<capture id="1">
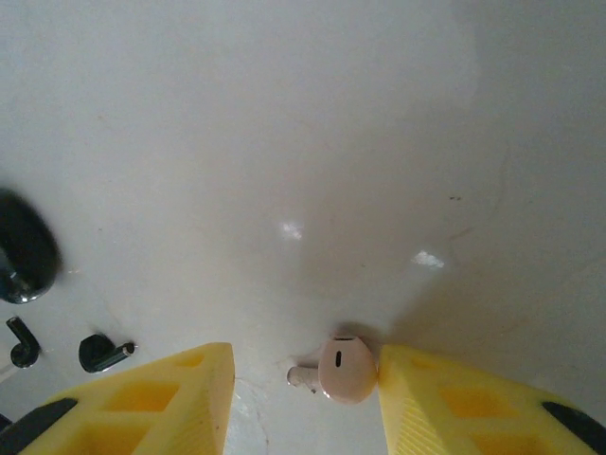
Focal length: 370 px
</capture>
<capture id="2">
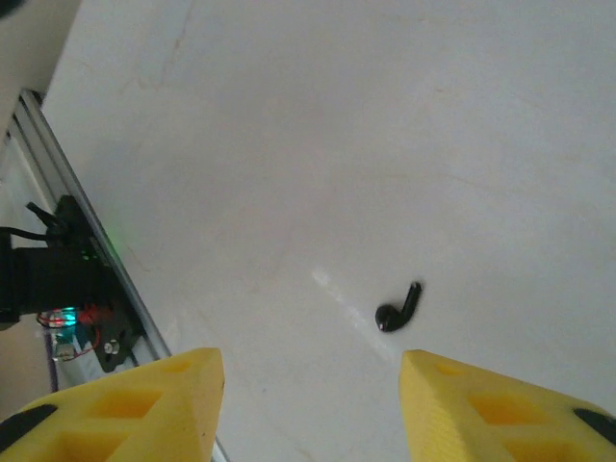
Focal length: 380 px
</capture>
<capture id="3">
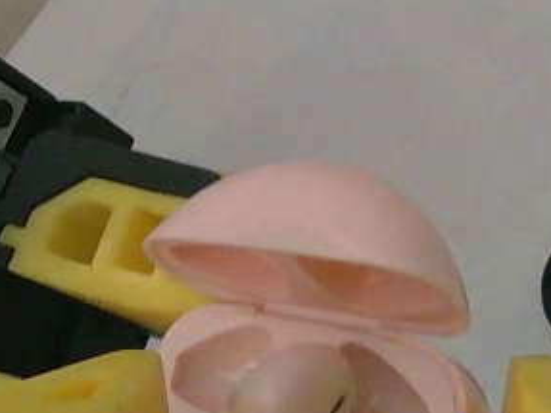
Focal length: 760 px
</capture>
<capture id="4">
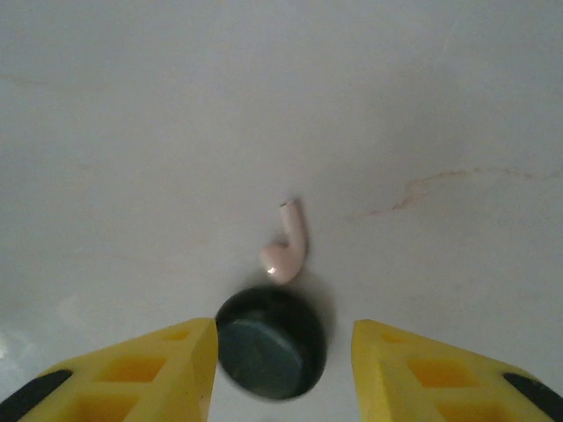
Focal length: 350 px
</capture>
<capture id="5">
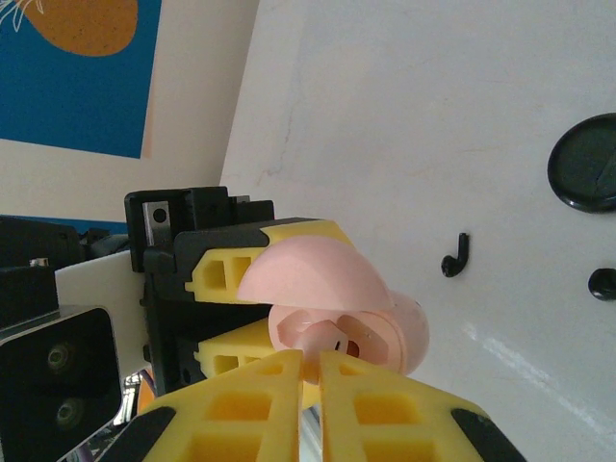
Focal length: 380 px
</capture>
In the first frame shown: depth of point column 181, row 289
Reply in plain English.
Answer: That's 12.5 cm.
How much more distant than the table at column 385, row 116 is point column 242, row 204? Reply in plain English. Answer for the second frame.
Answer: Roughly 6.1 cm.
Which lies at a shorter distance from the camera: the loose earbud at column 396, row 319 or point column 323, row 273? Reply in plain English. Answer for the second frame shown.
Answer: The loose earbud at column 396, row 319 is in front.
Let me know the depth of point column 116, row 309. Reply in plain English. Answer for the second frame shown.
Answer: I'd say 35.2 cm.
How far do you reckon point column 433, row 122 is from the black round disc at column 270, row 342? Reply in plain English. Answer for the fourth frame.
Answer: Around 9.8 cm, point to point.
